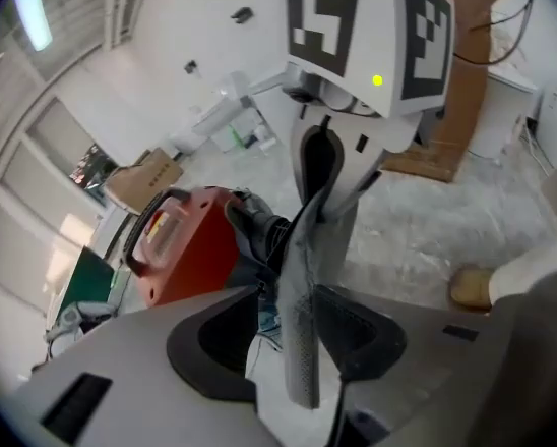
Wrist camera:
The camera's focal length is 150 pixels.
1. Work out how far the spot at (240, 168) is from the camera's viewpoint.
1137 mm
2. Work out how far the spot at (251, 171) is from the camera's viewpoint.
1040 mm
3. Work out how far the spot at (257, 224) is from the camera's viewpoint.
176 mm
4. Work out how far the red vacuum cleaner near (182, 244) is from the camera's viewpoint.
157 mm
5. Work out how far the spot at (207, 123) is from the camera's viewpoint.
1172 mm
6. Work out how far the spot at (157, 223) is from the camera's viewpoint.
254 mm
